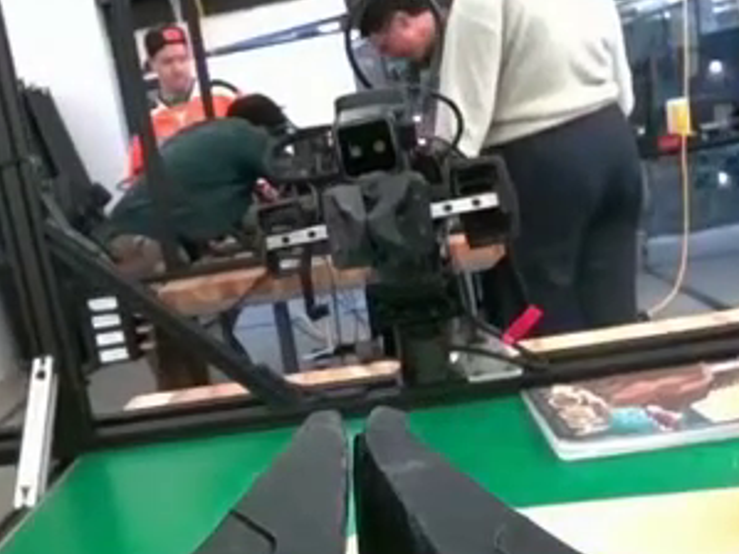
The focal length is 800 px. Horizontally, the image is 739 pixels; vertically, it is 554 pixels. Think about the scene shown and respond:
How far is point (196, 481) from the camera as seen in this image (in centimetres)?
65.8

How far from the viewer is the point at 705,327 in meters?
0.81

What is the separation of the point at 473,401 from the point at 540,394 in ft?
0.20

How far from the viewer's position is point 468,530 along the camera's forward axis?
0.236 ft

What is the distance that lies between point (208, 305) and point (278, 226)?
1205 mm

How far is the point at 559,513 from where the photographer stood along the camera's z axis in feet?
1.57

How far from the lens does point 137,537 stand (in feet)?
1.87

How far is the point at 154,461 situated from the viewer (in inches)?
28.24

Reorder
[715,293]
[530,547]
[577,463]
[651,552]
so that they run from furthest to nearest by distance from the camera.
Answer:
[715,293] → [577,463] → [651,552] → [530,547]

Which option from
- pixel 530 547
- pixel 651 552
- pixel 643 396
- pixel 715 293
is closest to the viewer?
pixel 530 547

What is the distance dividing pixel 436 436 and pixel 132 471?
27.1 cm

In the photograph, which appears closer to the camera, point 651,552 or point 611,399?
point 651,552

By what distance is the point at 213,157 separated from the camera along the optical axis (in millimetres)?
2072

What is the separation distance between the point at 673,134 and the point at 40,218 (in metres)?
3.65

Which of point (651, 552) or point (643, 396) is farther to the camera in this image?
point (643, 396)

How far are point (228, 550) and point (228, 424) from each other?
2.355ft

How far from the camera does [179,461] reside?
0.71m

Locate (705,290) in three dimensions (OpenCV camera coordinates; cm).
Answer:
(147.4, 6.5, 373.4)

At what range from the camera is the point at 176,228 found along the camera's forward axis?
2.01 meters

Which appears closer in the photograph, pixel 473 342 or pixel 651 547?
pixel 651 547

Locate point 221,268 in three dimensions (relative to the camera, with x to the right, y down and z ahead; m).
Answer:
(-0.353, -0.020, 1.884)

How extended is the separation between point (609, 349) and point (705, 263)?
369.3cm

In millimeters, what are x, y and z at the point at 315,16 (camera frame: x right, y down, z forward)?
(-291, -1335, 4199)
